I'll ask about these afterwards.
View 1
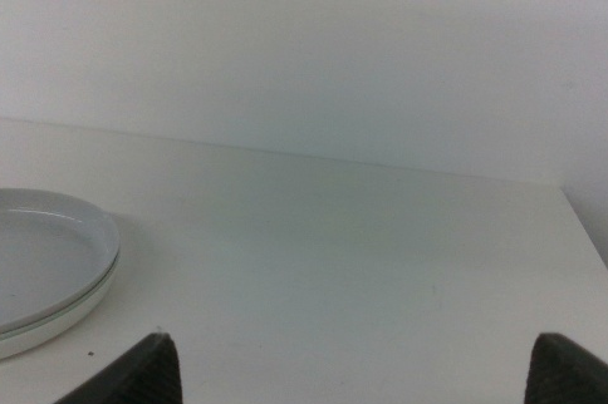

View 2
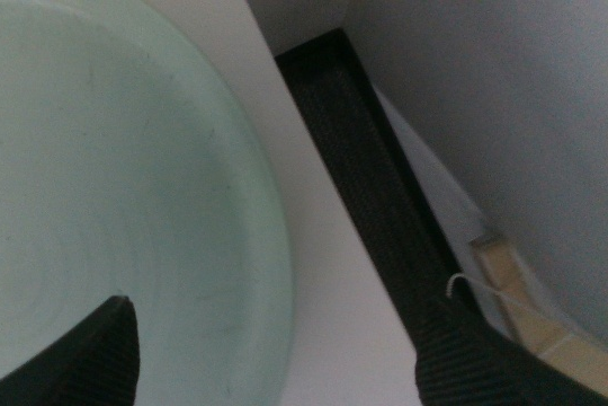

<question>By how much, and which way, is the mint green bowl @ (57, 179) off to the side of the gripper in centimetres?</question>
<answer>It's 6.9 cm to the left.</answer>
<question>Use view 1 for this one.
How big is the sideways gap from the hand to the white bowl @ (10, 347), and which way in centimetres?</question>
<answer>My estimate is 18.9 cm to the left.</answer>
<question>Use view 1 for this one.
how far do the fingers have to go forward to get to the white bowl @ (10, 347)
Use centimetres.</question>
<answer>It's 18.4 cm.</answer>
